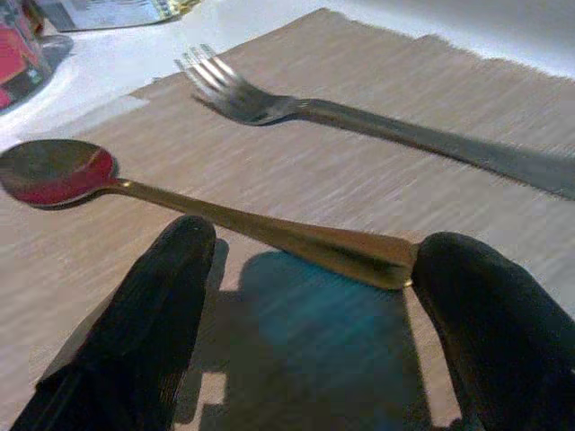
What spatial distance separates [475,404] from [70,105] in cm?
25.8

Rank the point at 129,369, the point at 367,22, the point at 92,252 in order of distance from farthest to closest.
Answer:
the point at 367,22, the point at 92,252, the point at 129,369

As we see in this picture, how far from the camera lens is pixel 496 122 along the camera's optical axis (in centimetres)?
14.1

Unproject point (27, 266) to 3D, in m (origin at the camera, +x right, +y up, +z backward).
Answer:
(-0.097, -0.018, -0.134)

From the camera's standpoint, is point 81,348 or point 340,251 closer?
point 81,348

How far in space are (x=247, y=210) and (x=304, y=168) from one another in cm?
2.8

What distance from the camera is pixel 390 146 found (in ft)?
0.465

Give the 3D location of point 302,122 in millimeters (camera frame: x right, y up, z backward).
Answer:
(5, 42, -163)

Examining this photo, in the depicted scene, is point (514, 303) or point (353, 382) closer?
point (514, 303)

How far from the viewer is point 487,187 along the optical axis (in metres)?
0.121

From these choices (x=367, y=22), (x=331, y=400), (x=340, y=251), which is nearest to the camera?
(x=331, y=400)

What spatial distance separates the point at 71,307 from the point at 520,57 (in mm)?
210

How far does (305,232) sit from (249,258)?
0.020 meters

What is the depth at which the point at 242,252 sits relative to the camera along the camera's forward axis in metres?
0.120

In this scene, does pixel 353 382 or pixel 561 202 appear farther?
pixel 561 202

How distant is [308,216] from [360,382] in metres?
0.056

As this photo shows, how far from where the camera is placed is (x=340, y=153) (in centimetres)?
14.4

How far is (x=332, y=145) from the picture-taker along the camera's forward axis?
0.488 ft

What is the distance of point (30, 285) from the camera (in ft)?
0.418

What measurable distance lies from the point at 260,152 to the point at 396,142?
0.056 m

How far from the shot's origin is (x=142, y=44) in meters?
0.280

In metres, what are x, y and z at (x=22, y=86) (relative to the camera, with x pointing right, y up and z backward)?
(-0.180, 0.087, -0.242)

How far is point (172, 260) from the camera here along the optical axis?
7.9 centimetres
